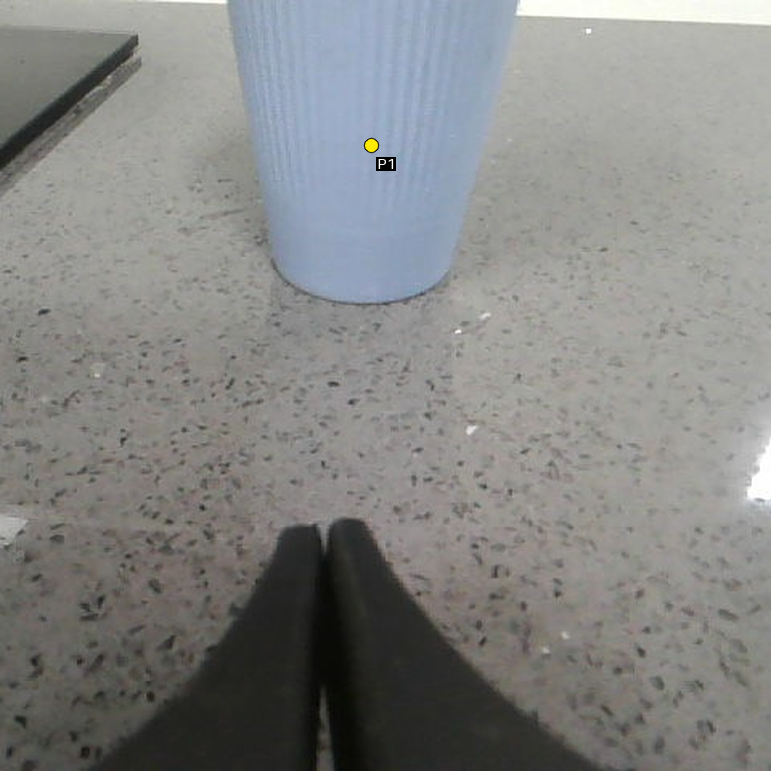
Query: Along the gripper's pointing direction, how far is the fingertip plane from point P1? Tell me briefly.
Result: 100 millimetres or so.
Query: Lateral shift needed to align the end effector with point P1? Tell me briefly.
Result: Something like 12 millimetres to the right.
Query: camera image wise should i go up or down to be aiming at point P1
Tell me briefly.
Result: Direction: up.
